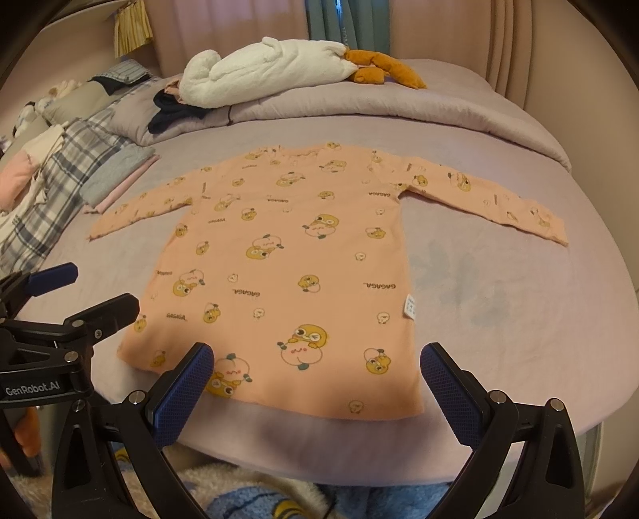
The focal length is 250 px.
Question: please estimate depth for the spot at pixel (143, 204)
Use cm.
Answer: 36.2 cm

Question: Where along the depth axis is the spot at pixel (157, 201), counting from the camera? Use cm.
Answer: 36.0 cm

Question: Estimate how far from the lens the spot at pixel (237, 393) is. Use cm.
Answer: 17.3 cm

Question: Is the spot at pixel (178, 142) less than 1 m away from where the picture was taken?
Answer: Yes

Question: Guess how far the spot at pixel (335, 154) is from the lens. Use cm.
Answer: 36.7 cm

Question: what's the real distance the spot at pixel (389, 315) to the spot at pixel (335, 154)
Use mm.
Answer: 284 mm

